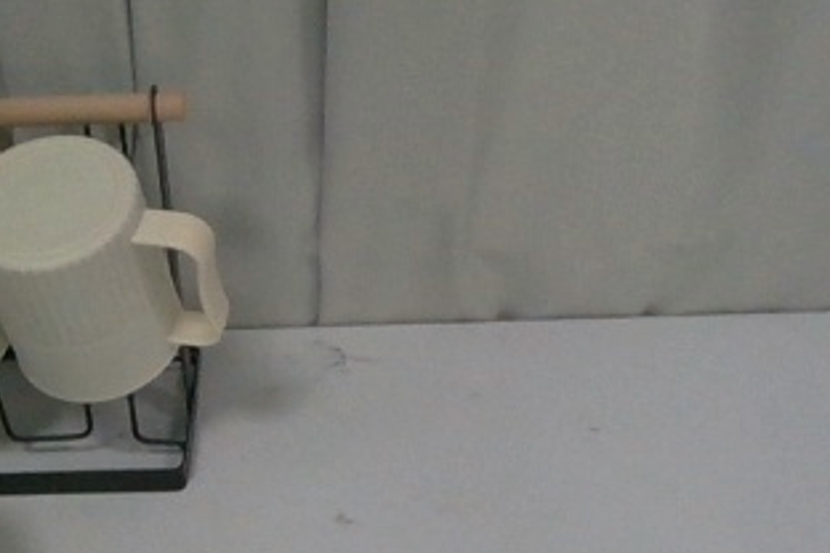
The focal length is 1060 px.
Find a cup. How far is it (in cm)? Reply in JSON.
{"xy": [65, 240], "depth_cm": 42.0}
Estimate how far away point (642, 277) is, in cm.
63.2
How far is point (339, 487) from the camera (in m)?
0.518
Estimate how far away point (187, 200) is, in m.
0.588
